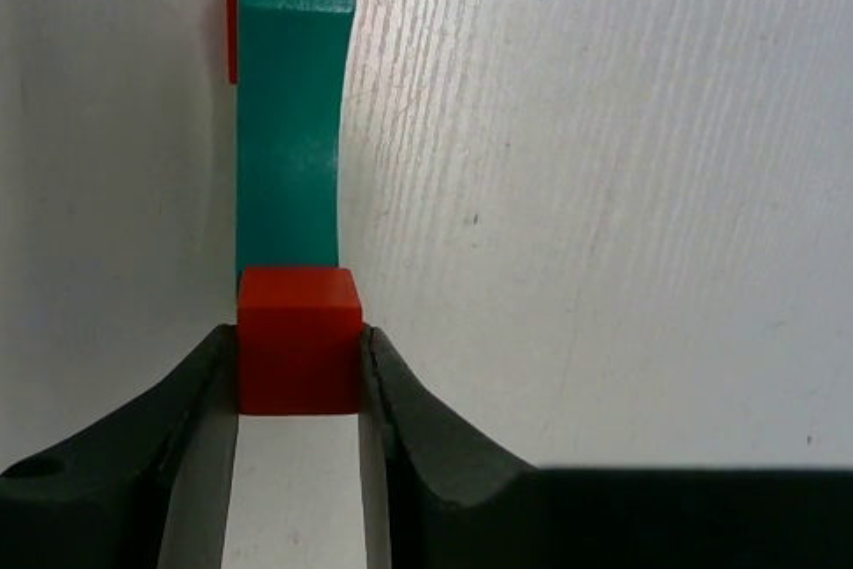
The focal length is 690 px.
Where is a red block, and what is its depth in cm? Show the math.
Location: (301, 325)
Edge pixels: (300, 267), (300, 413)
Span in the image = 413 - 267 = 146 px
Actual span ≈ 3.2 cm
Distance = focal length · actual span / span in the image = 690 · 3.2 / 146 = 15.1 cm
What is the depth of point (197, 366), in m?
0.117
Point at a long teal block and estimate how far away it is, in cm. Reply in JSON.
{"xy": [292, 9], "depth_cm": 14.2}
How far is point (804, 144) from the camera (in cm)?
21.3
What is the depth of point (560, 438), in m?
0.240
